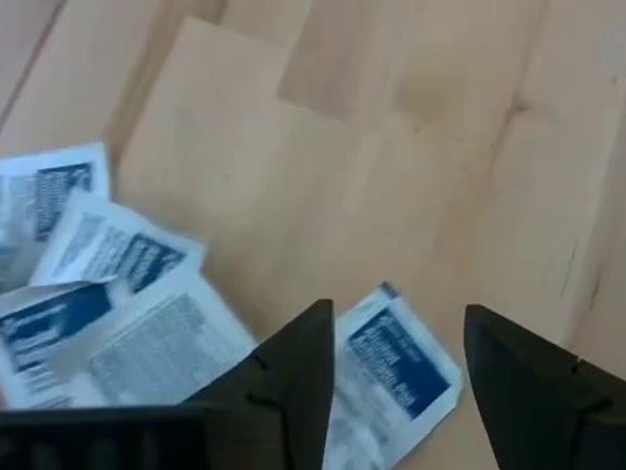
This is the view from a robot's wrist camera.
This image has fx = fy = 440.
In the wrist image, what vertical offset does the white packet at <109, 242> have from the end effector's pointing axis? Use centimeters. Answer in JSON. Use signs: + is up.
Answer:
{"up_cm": 0.8}
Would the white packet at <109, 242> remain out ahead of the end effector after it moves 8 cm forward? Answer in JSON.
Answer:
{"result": false}
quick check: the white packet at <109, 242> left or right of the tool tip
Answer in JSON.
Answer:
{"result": "left"}
